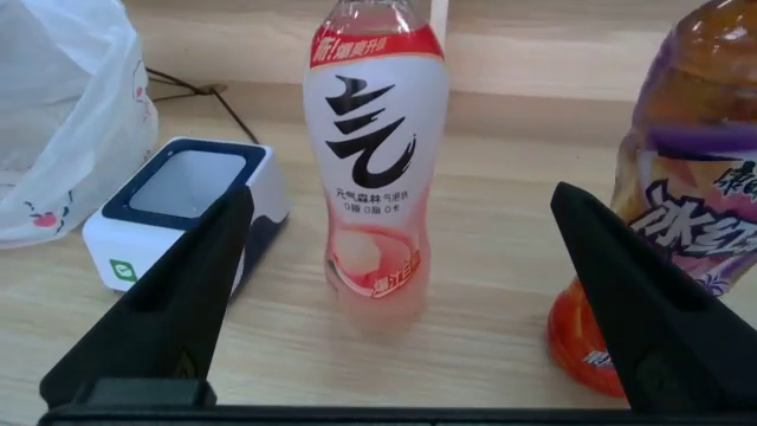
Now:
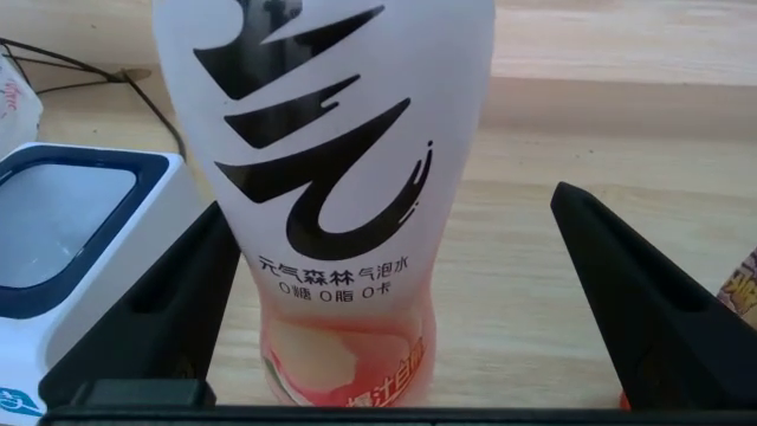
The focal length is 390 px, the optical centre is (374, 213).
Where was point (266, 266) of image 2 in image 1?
[339, 194]
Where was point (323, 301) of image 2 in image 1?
[365, 213]
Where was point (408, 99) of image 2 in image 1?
[404, 117]
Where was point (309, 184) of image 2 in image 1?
[363, 150]
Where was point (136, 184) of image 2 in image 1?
[246, 164]
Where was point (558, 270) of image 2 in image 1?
[530, 238]
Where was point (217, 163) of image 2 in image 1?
[326, 141]
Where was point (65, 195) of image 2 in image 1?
[203, 170]
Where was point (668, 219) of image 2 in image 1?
hidden
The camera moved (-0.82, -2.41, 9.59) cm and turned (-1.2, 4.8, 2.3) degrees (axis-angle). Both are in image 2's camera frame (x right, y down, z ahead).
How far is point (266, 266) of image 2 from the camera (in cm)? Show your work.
Same point in image 1: (339, 194)
Lens distortion: small
Without the rotation = (339, 194) rotated by (1.2, -4.8, -2.3) degrees = (305, 188)
Shift in y = 188 - 266 = -78 px
Pixels from centre = 188 - 213 = -25 px
Depth = (focal length * move down - pixels from centre * move ahead) / shift = (390 * (-2.41) - (-25) * 9.59) / (-78) = (-939.9 - (-239.75)) / (-78) = -700.15 / (-78) = 9.0 cm
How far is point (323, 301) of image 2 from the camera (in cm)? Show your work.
Same point in image 1: (365, 213)
Lens distortion: small
Without the rotation = (365, 213) rotated by (1.2, -4.8, -2.3) degrees = (332, 206)
Shift in y = 206 - 301 = -95 px
Pixels from centre = 206 - 213 = -7 px
Depth = (focal length * move down - pixels from centre * move ahead) / shift = (390 * (-2.41) - (-7) * 9.59) / (-95) = (-939.9 - (-67.13)) / (-95) = -872.77 / (-95) = 9.2 cm
